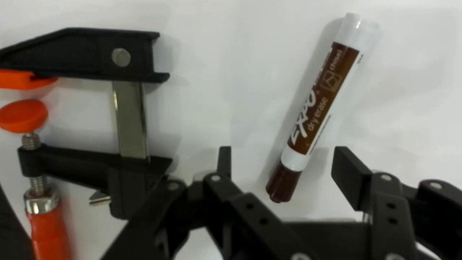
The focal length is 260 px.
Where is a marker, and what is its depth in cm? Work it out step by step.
Location: (360, 33)
Edge pixels: (274, 201), (366, 18)
Size in pixels = √((366 - 274)² + (201 - 18)²) = 205 px
Real size ≈ 11.2 cm
Depth = focal length × real size / size in pixels = 260 × 11.2 / 205 = 14.2 cm
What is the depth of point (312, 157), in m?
0.172
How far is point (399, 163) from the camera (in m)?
0.171
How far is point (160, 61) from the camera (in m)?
0.153
